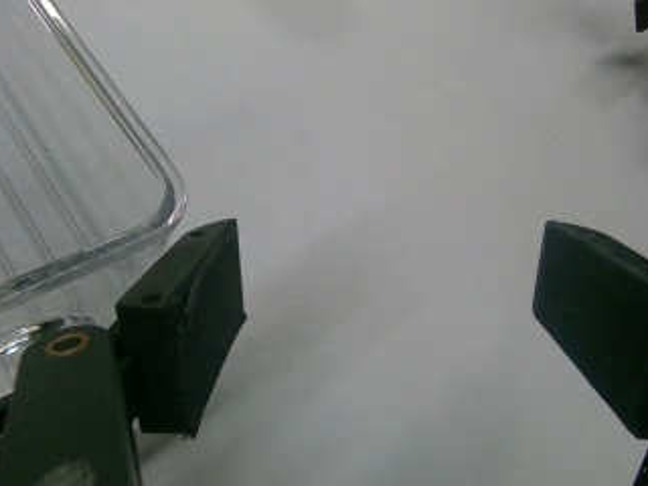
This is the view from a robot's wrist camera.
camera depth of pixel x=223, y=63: 19.9 cm
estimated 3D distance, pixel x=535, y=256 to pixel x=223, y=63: 16.7 cm
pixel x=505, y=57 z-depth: 27.3 cm
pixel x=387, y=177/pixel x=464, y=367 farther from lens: pixel x=387, y=177
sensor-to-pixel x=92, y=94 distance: 17.2 cm
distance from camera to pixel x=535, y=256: 19.6 cm
